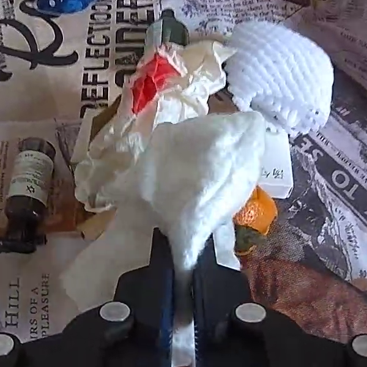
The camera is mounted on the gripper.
Prompt: Where along the depth axis is the brown bottle at <30, 178>, counting from the camera? Reply in plain English.
Response: It's roughly 21.9 centimetres from the lens.

Prompt: Need to know the nearer one: the spot at pixel <119, 313> or the crumpled white paper towel at <208, 171>. Reply in plain English.
Response: Looks like the spot at pixel <119, 313>.

Prompt: How far into the scene is the spot at pixel <50, 7>, counting from the camera? Reply in plain English.
Response: It's 34.4 centimetres away.

Prompt: Estimate the distance from the camera to the spot at pixel <322, 157>. Reply in plain English.
Response: The camera is 28.1 centimetres from the spot at pixel <322, 157>.

Prompt: Could you estimate how far the spot at pixel <329, 36> is from the camera? Reply in plain English.
Response: That's 34.9 centimetres.

Prompt: Give the depth of the spot at pixel <178, 268> relative to the camera. Reply in plain English.
Response: Its depth is about 10.3 centimetres.

Prompt: Give me the range from the camera to the spot at pixel <161, 115>. Reply in plain English.
Response: The depth is 17.0 centimetres.

Prompt: What's the as-the-crow-flies distance from the crumpled white paper towel at <208, 171> to the spot at pixel <178, 268>? Reply in plain English.
Response: About 3.2 centimetres, straight-line.

